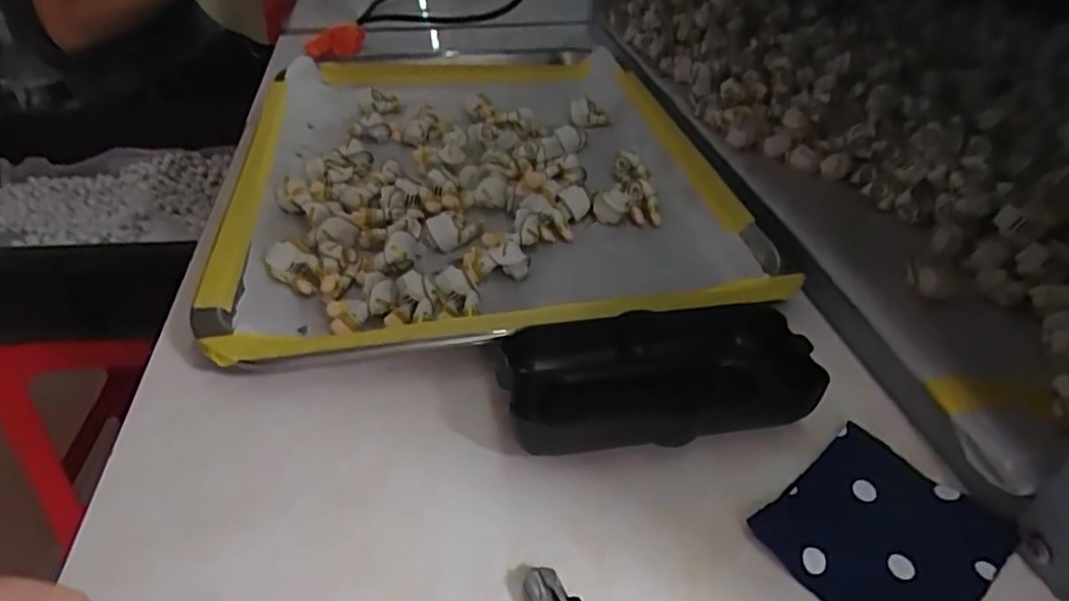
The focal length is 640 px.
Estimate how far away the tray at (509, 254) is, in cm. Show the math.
Edges: (193, 335), (801, 277)
True size ≈ 35.6 cm
Size in pixels = √((801 − 193)² + (335 − 277)²) = 611 px
Distance from the camera = focal length × true size ÷ size in pixels = 640 × 35.6 ÷ 611 = 37.3 cm
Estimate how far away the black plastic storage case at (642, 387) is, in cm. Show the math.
Edges: (503, 387), (819, 365)
True size ≈ 11.9 cm
Size in pixels = √((819 − 503)² + (387 − 365)²) = 317 px
Distance from the camera = focal length × true size ÷ size in pixels = 640 × 11.9 ÷ 317 = 24.0 cm
